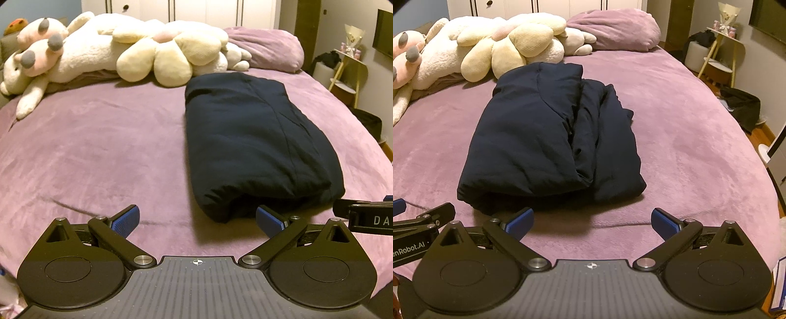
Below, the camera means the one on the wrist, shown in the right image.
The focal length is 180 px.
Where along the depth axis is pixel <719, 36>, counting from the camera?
1221 mm
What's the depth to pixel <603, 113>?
315 mm
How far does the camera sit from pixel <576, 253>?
233 mm
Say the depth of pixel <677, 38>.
2492 mm
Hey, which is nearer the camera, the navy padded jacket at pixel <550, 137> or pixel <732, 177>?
the navy padded jacket at pixel <550, 137>
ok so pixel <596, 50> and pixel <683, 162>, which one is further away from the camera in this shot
pixel <596, 50>
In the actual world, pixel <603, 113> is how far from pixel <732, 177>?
295 mm
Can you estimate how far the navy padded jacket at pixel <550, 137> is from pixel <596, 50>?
796 mm
